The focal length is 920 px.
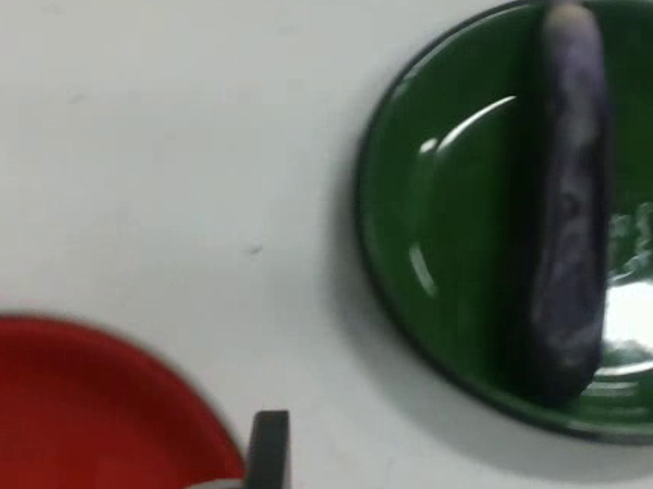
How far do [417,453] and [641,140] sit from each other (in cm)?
19.0

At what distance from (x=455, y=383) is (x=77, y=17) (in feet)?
0.929

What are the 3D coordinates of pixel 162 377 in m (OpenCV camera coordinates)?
(-0.069, 0.056, 0.389)

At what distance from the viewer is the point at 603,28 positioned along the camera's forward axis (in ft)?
1.515

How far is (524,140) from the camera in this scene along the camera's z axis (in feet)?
1.480

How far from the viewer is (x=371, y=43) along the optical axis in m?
0.488

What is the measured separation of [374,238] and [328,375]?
0.214 ft

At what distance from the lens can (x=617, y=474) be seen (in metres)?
0.389

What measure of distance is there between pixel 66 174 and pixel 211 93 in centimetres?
8.4

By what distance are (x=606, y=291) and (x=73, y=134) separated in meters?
0.270

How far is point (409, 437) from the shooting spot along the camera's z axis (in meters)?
0.399

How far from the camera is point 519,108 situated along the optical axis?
0.459 metres

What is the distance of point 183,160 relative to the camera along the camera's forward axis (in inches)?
18.22

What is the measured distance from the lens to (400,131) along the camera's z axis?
439mm

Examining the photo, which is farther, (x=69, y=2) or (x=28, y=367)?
(x=69, y=2)

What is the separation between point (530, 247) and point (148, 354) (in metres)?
0.172

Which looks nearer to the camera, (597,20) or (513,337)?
(513,337)

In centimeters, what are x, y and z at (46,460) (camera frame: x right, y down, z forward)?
(-11.9, 9.3, 39.4)

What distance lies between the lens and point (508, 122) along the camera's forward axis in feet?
1.499

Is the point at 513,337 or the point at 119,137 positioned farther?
the point at 119,137

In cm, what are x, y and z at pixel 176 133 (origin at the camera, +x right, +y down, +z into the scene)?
(-7.6, -5.6, 47.0)
